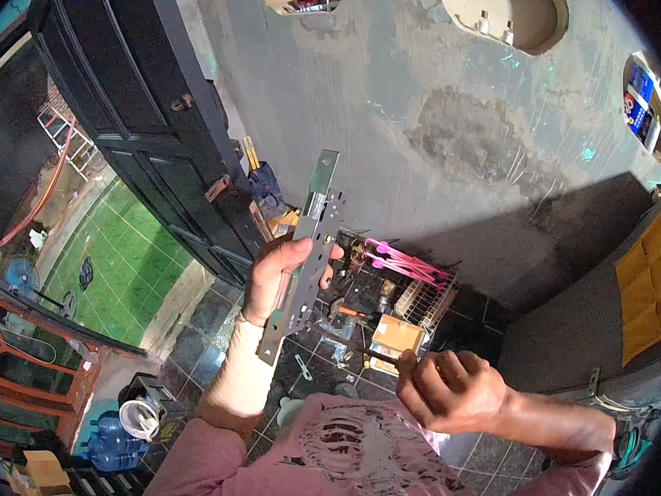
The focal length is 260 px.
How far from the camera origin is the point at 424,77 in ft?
2.275

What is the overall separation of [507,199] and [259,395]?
3.771 feet

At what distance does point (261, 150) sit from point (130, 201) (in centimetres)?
217.7

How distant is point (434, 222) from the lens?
4.247ft

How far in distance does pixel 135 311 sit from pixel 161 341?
379 millimetres

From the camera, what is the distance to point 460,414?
0.552 ft

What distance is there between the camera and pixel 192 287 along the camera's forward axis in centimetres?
165.5

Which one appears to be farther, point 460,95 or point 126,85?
point 460,95

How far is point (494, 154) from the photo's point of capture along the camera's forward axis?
0.789 metres

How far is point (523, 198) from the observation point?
2.798 feet

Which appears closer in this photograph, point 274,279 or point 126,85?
point 274,279

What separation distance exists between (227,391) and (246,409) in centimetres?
4.4

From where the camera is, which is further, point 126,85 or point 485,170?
point 485,170

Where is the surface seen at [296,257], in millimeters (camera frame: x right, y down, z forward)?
(-32, 8, 235)

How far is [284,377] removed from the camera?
1.340 meters

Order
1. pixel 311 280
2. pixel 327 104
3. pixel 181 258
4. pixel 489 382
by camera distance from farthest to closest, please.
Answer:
pixel 181 258
pixel 327 104
pixel 311 280
pixel 489 382

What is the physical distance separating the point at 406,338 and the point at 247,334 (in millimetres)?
1332

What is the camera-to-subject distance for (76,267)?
187.2cm

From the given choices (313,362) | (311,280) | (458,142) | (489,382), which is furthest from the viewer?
(313,362)

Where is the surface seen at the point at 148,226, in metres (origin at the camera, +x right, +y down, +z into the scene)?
(-1.797, -0.219, 2.046)

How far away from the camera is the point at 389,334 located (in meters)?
1.407

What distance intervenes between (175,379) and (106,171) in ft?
10.390

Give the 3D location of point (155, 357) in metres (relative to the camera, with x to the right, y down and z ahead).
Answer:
(-1.226, 0.787, 1.373)
